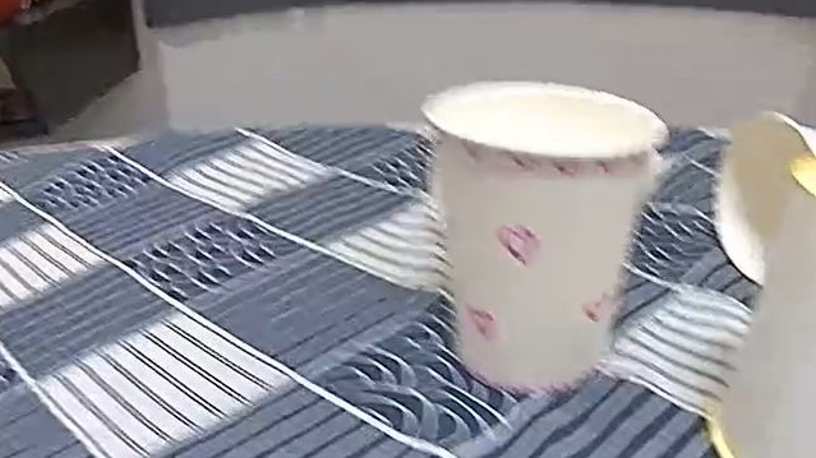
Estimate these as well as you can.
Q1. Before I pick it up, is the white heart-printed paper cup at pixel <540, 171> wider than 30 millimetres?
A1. Yes.

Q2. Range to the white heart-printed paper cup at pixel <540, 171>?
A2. It's 0.216 metres away.

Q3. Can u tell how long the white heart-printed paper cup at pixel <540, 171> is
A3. close to 0.104 metres

